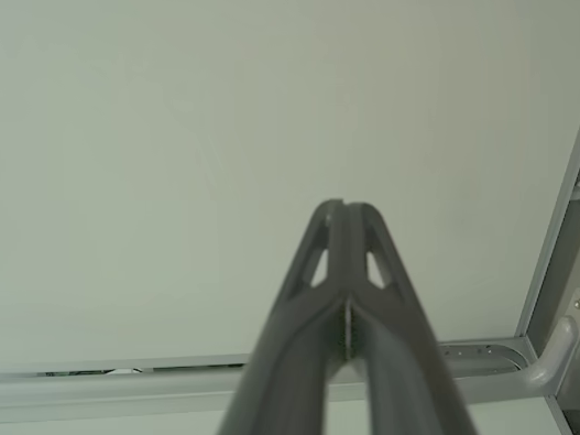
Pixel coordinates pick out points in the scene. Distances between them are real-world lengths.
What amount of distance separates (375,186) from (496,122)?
18.9cm

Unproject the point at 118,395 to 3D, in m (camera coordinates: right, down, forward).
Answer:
(-0.263, 0.274, 0.877)

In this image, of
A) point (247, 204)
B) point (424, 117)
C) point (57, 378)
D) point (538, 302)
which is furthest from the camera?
point (538, 302)

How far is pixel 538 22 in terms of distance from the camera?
0.626 m

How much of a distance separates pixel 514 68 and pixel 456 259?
1.066ft

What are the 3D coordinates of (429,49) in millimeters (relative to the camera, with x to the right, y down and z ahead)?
(175, -210, 649)

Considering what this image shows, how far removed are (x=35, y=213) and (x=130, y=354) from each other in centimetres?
30.9

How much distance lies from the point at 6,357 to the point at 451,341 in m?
0.763

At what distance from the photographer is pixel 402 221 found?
2.654 feet

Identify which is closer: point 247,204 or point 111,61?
point 111,61

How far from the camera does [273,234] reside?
0.816 meters

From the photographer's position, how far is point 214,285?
2.853 ft

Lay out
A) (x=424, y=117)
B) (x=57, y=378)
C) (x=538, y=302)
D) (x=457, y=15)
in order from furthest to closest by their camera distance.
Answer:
(x=538, y=302), (x=57, y=378), (x=424, y=117), (x=457, y=15)

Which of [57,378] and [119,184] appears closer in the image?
[119,184]

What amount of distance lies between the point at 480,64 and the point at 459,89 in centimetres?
4.1

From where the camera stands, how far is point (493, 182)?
76.9 cm

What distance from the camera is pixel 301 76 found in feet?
2.203

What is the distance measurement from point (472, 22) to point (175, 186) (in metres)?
0.448

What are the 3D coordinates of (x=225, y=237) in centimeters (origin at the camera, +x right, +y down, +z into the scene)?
(-9.4, 2.9, 81.6)

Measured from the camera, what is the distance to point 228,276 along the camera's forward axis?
0.860m

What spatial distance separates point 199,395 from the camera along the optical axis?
0.858m

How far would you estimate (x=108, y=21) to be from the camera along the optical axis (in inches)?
24.69

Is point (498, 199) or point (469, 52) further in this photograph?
point (498, 199)
